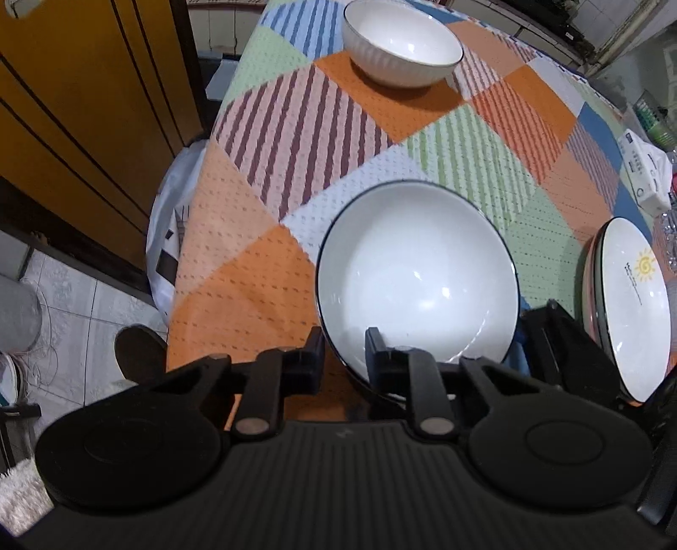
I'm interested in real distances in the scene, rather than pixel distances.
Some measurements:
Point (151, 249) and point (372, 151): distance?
15.0 inches

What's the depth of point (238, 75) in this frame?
9.7 inches

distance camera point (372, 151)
9.6 inches

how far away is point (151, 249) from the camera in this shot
17.1 inches

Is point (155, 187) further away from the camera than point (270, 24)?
yes

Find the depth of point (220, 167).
8.4 inches

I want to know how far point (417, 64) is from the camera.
8.4 inches

